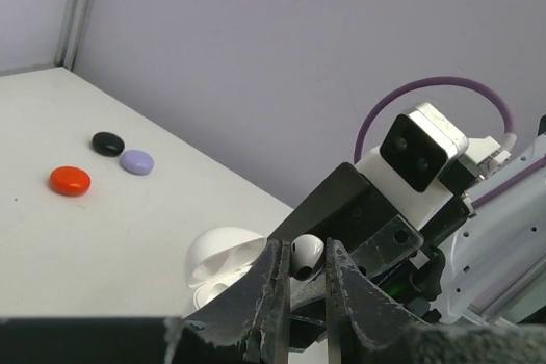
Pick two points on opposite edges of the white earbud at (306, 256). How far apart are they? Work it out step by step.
Physical size: about 1.6 cm
Opposite edges: (305, 279), (308, 234)
Apparent size = sqrt((308 - 305)^2 + (279 - 234)^2) = 45 px
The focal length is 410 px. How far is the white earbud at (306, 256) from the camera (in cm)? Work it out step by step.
Distance = focal length * physical size / apparent size = 410 * 1.6 / 45 = 14.6 cm
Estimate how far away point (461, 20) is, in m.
0.650
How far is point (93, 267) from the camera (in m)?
0.478
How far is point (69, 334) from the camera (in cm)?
3.3
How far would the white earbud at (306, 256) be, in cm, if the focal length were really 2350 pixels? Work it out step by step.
Distance = focal length * physical size / apparent size = 2350 * 1.6 / 45 = 83.6 cm
